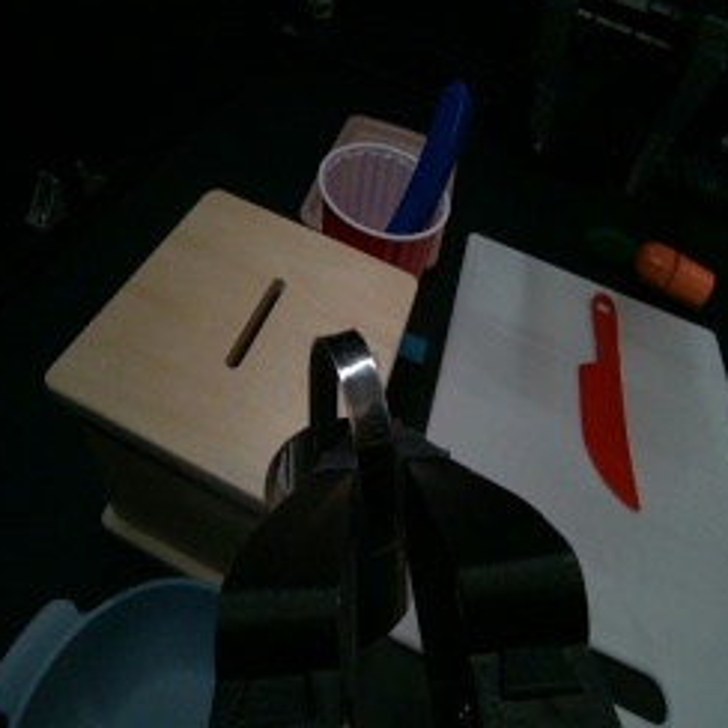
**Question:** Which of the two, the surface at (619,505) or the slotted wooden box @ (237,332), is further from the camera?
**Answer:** It's the surface at (619,505).

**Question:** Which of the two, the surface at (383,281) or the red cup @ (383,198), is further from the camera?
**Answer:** It's the red cup @ (383,198).

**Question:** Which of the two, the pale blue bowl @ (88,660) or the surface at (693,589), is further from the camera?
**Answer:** It's the surface at (693,589).

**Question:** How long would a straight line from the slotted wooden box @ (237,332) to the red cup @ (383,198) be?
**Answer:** About 19.8 centimetres apart.

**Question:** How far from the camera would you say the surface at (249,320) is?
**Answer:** That's 26.2 centimetres.

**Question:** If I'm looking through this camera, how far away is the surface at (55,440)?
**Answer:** Roughly 35.0 centimetres from the viewpoint.

